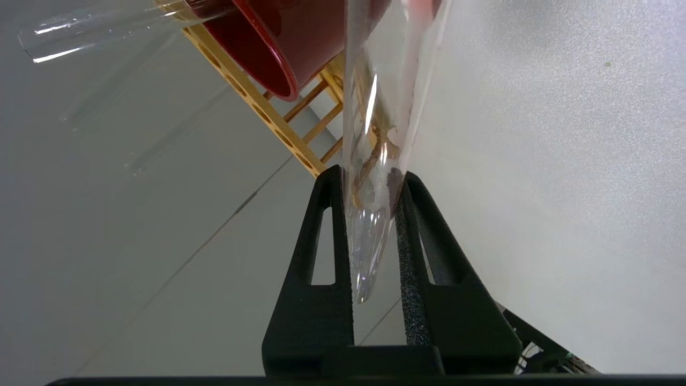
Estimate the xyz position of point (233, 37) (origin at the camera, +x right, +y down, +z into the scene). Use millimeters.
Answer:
(-56, -81, 182)

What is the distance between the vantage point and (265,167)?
54.1 centimetres

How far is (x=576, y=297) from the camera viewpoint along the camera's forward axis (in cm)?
33.3

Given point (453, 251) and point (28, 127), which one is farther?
point (28, 127)

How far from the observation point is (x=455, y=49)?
0.640 feet

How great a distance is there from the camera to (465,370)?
66mm

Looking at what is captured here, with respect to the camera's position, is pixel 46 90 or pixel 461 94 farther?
pixel 46 90

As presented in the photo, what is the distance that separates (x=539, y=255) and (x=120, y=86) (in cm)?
50.2

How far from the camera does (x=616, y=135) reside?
0.516 ft

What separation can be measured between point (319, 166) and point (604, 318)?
30.2 centimetres

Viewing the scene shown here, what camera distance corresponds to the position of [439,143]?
30.0 centimetres

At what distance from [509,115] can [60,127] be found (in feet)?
1.57

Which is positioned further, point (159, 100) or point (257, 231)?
point (257, 231)

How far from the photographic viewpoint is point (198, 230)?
52.2 cm

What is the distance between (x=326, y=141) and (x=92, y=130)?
0.32 m

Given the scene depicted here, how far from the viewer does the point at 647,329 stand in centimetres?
27.6

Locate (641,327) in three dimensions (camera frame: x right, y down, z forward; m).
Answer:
(0.248, 0.113, 0.281)
